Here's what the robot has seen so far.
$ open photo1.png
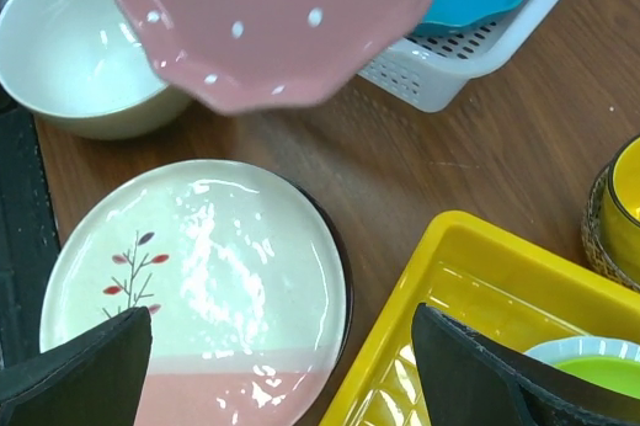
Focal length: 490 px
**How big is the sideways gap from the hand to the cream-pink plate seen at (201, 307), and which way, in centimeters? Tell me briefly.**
I'd say 5.3 centimeters to the left.

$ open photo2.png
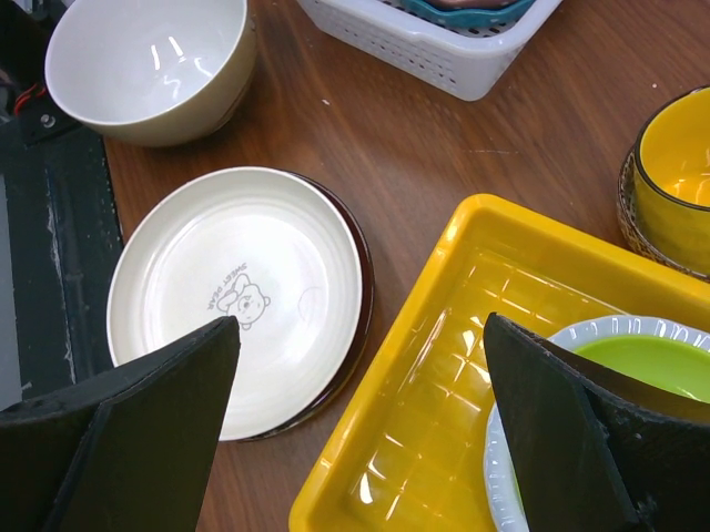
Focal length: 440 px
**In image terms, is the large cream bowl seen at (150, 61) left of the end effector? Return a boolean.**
True

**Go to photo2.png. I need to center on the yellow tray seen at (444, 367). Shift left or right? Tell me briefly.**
Looks like right.

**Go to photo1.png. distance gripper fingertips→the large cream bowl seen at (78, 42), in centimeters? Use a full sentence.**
The fingertips are 39.9 centimeters from the large cream bowl seen at (78, 42).

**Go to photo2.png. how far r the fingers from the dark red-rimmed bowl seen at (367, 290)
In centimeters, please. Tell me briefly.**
I estimate 14.6 centimeters.

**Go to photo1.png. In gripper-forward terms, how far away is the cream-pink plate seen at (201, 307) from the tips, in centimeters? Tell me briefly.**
Approx. 9.8 centimeters.

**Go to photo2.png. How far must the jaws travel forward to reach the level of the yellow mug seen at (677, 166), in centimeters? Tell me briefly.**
About 15.5 centimeters along the axis.

